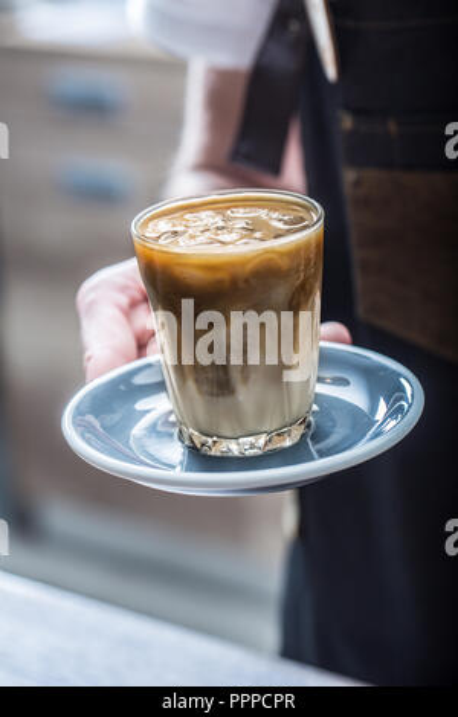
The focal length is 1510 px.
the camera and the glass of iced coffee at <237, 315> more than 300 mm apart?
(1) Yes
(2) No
1
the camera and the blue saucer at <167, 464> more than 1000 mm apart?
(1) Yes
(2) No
2
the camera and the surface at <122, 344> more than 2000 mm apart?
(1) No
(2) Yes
1
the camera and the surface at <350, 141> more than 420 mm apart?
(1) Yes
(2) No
1
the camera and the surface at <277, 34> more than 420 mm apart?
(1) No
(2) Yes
2
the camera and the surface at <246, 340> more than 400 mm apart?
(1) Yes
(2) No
1
